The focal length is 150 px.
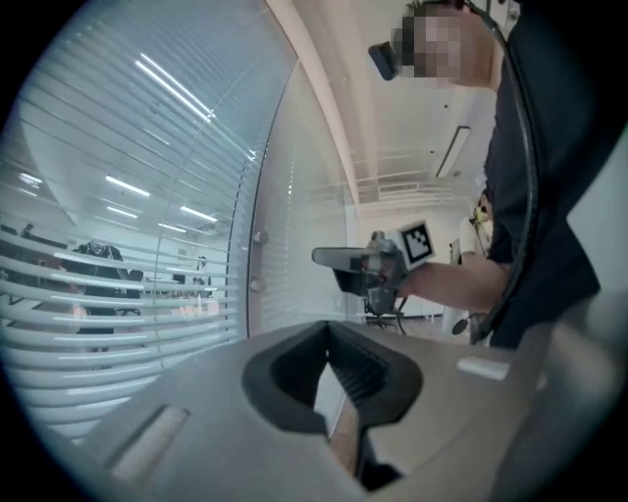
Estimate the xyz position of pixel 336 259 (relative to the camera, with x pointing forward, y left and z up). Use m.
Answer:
(0.217, -0.027, -0.016)

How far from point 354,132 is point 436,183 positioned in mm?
2044

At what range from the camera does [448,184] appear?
2355 mm

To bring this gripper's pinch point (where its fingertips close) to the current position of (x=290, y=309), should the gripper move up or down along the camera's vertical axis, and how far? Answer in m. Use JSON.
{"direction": "down", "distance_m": 0.134}

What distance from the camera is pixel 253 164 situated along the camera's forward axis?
0.31 metres

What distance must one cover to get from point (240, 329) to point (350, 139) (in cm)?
281.7

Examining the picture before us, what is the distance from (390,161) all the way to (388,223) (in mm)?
1341

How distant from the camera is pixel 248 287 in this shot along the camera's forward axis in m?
0.28

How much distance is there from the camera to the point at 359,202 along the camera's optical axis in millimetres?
3249

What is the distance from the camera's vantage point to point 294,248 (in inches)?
19.10

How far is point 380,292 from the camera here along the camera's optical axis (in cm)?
22.4

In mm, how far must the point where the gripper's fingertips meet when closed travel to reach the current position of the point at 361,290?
162

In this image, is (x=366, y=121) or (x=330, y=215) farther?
(x=366, y=121)

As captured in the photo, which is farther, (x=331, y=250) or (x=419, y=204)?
(x=419, y=204)

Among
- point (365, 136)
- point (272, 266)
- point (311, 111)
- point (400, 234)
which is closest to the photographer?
point (400, 234)

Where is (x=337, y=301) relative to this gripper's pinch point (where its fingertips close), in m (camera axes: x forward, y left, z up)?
(0.809, -0.116, -0.288)

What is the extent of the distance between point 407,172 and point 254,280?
134.76 inches

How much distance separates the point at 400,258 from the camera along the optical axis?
0.657 feet

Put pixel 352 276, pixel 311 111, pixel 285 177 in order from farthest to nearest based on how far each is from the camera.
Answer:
1. pixel 311 111
2. pixel 285 177
3. pixel 352 276

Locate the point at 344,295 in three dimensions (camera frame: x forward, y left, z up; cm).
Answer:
(112.9, -21.3, -37.2)

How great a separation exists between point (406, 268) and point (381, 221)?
133.75 inches

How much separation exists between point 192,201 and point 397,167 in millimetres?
3283

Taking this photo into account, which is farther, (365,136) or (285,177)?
(365,136)

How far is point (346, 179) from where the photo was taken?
166.0cm

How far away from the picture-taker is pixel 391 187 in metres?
2.73

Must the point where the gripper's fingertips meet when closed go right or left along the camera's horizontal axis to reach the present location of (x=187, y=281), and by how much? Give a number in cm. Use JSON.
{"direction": "left", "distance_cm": 20.5}

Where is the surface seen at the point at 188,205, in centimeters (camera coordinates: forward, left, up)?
(18.5, 20.1, 6.8)
